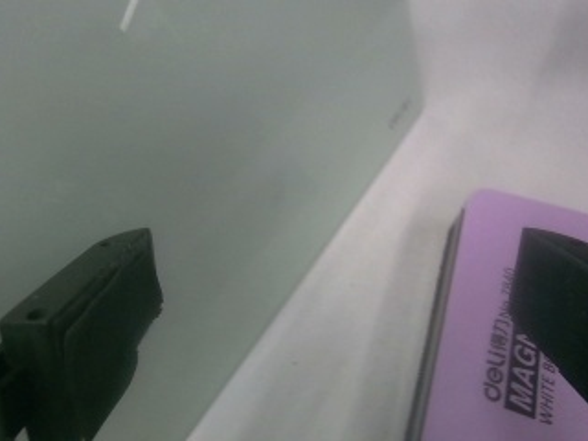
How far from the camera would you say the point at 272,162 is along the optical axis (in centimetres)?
13.7

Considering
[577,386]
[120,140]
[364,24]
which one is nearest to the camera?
[577,386]

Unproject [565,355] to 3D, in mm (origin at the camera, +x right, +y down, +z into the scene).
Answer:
(52, 26, 76)

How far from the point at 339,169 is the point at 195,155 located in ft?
0.238

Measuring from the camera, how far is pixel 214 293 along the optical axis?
13.2 centimetres

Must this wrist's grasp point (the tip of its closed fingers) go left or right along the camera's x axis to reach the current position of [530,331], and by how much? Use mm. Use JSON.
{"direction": "right", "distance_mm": 42}

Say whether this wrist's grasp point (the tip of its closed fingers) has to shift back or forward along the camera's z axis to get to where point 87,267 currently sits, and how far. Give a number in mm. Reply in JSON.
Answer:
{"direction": "back", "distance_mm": 41}

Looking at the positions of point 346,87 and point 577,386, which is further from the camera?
point 346,87

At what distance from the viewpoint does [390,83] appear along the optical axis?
18.3 centimetres

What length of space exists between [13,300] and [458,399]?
0.115 m

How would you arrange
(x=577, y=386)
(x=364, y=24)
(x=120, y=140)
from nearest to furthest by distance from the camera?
(x=577, y=386), (x=120, y=140), (x=364, y=24)

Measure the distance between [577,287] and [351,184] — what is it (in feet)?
0.368

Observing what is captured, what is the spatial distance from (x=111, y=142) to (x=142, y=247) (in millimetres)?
29

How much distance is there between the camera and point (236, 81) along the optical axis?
0.386ft

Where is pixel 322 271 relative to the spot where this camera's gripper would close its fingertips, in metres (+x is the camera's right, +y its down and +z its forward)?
(0.003, 0.014, 0.056)

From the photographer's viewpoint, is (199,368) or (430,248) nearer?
(199,368)

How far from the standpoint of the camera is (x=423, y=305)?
160 mm

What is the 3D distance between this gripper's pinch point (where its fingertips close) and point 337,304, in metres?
0.055

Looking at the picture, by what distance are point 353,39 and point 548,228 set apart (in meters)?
0.101

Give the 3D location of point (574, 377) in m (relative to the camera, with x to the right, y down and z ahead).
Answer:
(0.052, 0.029, 0.074)

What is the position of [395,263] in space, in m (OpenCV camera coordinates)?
(0.043, 0.018, 0.170)

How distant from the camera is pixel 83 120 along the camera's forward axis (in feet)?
0.291

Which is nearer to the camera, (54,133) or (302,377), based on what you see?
(54,133)

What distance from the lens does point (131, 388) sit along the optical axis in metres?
0.113

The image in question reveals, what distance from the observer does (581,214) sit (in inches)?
5.78

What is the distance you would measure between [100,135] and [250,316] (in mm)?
85

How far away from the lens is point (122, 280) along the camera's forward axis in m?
0.075
